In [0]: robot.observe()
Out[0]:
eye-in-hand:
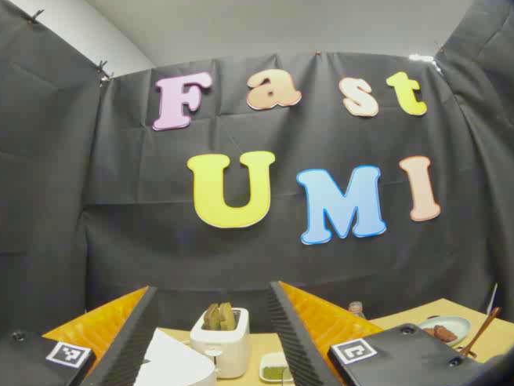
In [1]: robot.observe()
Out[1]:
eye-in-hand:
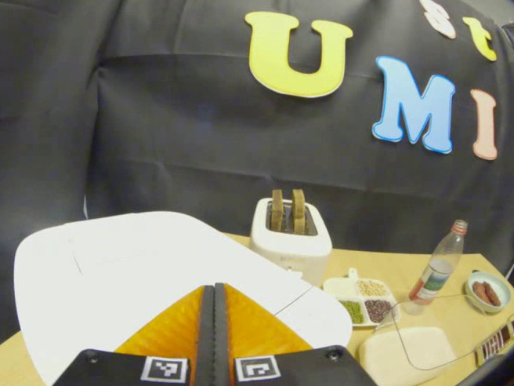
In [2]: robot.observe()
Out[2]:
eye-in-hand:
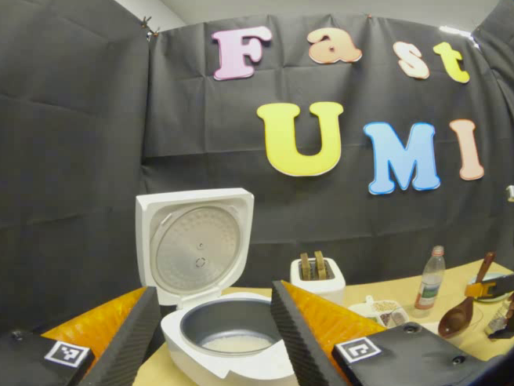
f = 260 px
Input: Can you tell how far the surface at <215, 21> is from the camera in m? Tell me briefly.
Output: Roughly 1.08 m from the viewpoint.
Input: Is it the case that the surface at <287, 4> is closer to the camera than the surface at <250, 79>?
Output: No.
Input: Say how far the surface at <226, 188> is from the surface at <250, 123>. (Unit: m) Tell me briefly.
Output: They're about 0.32 m apart.
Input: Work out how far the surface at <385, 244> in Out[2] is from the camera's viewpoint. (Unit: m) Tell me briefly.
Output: That's 0.91 m.
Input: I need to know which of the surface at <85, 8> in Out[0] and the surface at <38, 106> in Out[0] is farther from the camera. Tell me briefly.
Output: Farther: the surface at <85, 8> in Out[0]
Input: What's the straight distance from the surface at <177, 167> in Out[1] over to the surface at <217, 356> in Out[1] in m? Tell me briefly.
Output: Approximately 0.73 m.
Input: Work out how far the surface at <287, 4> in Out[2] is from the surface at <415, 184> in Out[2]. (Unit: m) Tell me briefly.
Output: Straight line: 2.95 m.
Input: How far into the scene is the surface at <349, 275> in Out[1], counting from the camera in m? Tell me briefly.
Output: The depth is 0.56 m.
